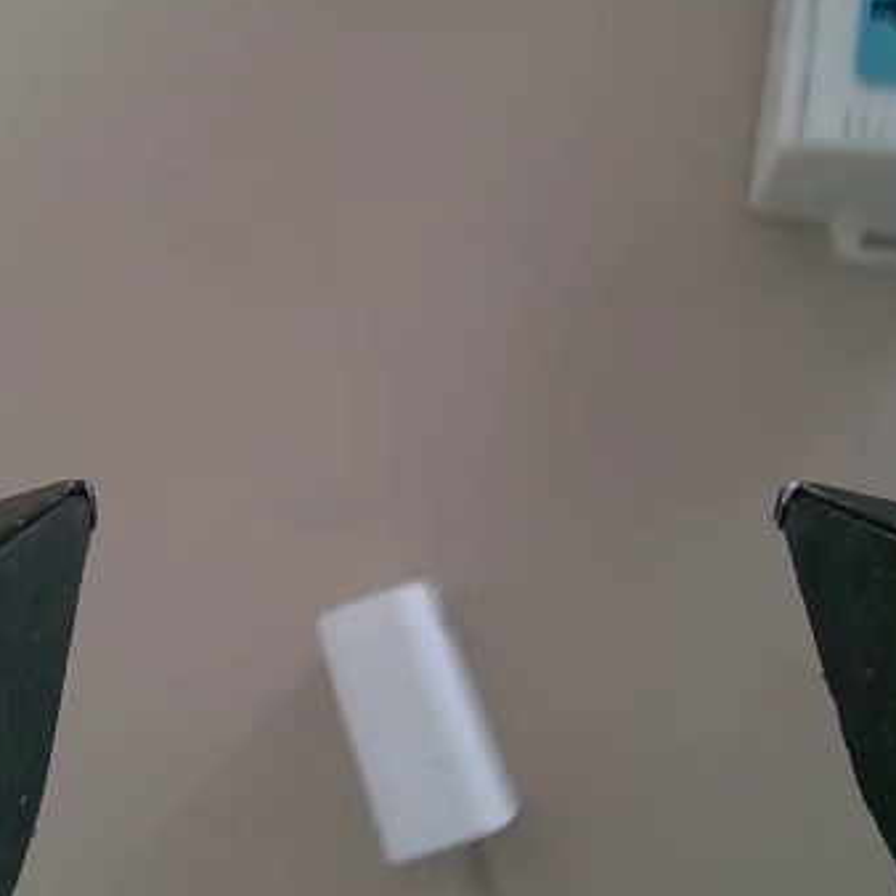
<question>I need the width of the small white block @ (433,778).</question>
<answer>Maybe 2.5 centimetres.</answer>
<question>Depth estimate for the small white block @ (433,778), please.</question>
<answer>Close to 19.4 centimetres.</answer>
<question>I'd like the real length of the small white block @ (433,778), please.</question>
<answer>I'd put the small white block @ (433,778) at 4.8 centimetres.</answer>
